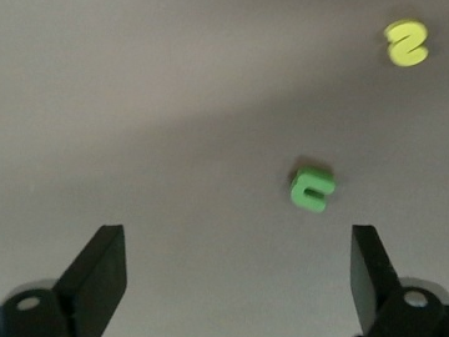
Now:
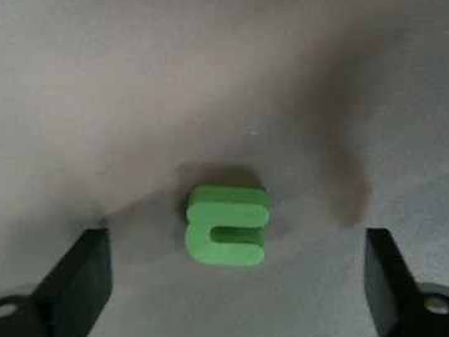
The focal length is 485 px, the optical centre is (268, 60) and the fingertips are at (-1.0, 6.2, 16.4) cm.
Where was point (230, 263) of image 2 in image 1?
[307, 208]
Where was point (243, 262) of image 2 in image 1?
[314, 209]
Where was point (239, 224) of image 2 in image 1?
[319, 189]
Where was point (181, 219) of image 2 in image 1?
[289, 180]
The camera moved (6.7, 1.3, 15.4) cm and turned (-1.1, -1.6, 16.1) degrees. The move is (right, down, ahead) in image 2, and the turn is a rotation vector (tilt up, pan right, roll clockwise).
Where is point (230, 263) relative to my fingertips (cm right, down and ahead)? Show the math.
Match in image 1: (307, 208)
Lens distortion: small
With the camera's turn undone = (307, 208) rotated by (1.1, 1.6, -16.1) degrees = (358, 180)
Disparity in x = 358 - 230 = 128 px
Pixels from centre = 358 - 268 = 90 px
Depth = (focal length * move right - pixels from centre * move ahead) / disparity = (485 * 6.7 - 90 * 15.4) / 128 = (3249.5 - 1386) / 128 = 1863.5 / 128 = 14.6 cm
Right of the camera = (x - centre x) * depth / focal length = (230 - 268) * 14.6 / 485 = -1.1 cm
Down from the camera = (y - centre y) * depth / focal length = (263 - 60) * 14.6 / 485 = 6.1 cm
Offset = (right, down, depth) - fingertips = (-1.1, 6.1, 14.6) - (-1.0, 6.2, 16.4) = (-0.1, -0.1, -1.8) cm
Between the fingers? yes
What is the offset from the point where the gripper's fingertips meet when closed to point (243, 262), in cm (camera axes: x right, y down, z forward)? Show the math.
Match in image 1: (314, 209)
Lens distortion: small
With the camera's turn undone = (314, 209) rotated by (1.1, 1.6, -16.1) degrees = (365, 179)
Disparity in x = 365 - 243 = 122 px
Pixels from centre = 365 - 268 = 97 px
Depth = (focal length * move right - pixels from centre * move ahead) / disparity = (485 * 6.7 - 97 * 15.4) / 122 = (3249.5 - 1493.8) / 122 = 1755.7 / 122 = 14.4 cm
Right of the camera = (x - centre x) * depth / focal length = (243 - 268) * 14.4 / 485 = -0.7 cm
Down from the camera = (y - centre y) * depth / focal length = (262 - 60) * 14.4 / 485 = 6.0 cm
Offset = (right, down, depth) - fingertips = (-0.7, 6.0, 14.4) - (-1.0, 6.2, 16.4) = (0.3, -0.2, -2.0) cm
Between the fingers? yes
